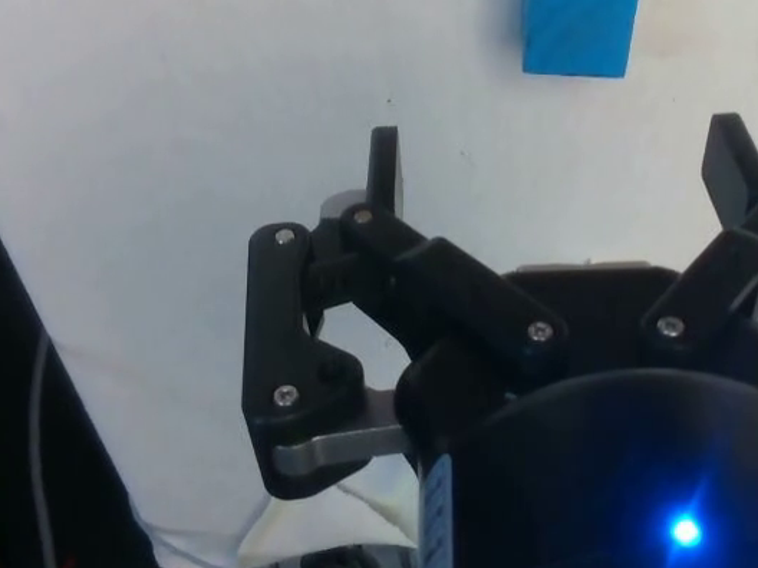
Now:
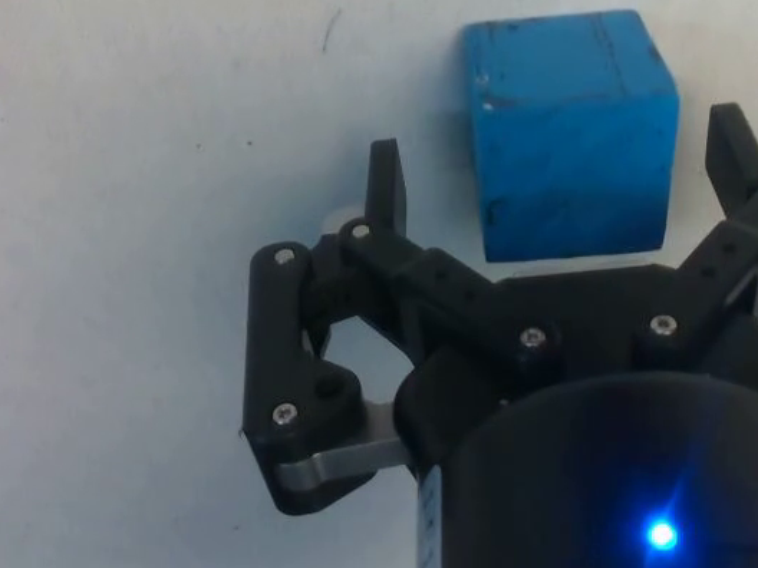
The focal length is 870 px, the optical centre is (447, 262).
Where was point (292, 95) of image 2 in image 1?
out of view
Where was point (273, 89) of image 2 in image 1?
out of view
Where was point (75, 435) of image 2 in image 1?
[234, 189]
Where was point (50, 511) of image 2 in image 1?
[203, 248]
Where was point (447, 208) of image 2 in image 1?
[500, 56]
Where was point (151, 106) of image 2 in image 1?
out of view
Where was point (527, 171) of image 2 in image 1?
[553, 15]
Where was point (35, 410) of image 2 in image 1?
[214, 166]
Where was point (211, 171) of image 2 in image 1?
[363, 10]
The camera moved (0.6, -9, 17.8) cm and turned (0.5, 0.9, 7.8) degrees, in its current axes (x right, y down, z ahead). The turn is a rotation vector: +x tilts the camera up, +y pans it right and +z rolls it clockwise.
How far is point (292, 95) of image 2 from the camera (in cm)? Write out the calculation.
In image 1: out of view, so can't triangulate
Depth ~ 25.7 cm
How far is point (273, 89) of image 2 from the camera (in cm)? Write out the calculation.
In image 1: out of view, so can't triangulate
Depth ~ 25.6 cm
